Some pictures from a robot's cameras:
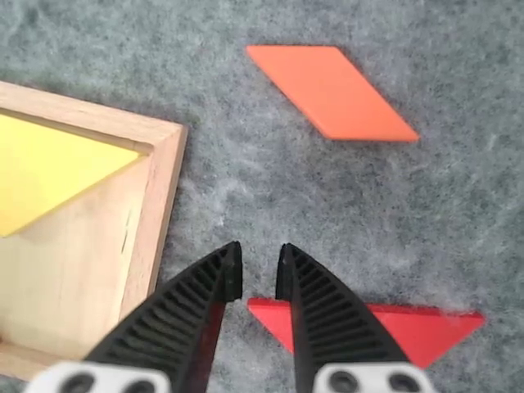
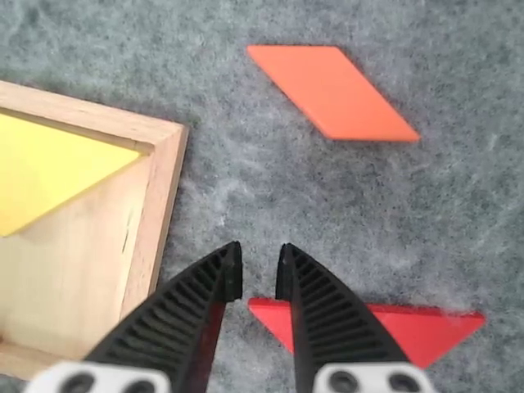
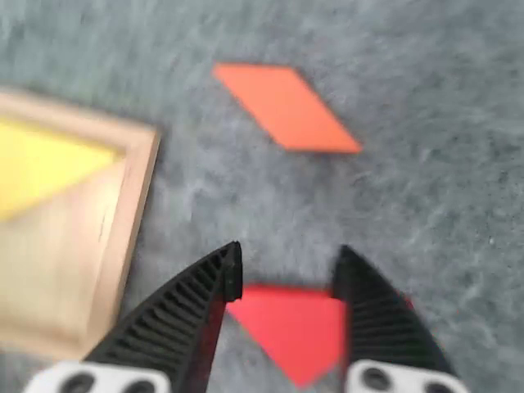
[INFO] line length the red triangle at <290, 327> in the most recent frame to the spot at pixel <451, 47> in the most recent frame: 5.8 inches
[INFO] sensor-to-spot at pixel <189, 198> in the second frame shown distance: 6.2 inches
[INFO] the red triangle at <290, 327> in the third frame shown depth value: 6.9 inches
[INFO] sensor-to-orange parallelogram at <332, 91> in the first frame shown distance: 5.6 inches
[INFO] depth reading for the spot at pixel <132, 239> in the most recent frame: 6.9 inches
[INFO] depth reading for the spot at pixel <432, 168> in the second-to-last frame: 5.9 inches
